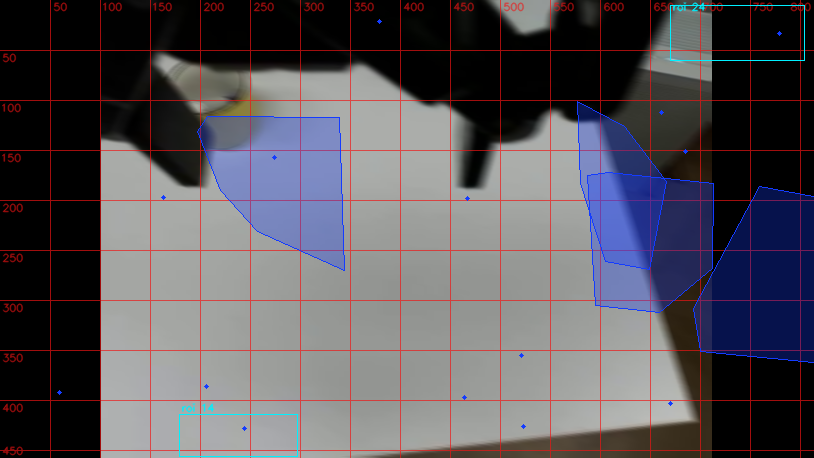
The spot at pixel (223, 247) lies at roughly 0.587 meters from the camera.
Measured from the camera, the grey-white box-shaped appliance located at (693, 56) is 1.090 meters away.
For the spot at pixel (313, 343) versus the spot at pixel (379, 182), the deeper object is the spot at pixel (379, 182).
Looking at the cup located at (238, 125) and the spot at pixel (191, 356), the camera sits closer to the spot at pixel (191, 356).
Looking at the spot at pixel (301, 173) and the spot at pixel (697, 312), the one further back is the spot at pixel (697, 312).
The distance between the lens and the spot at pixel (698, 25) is 1.135 meters.
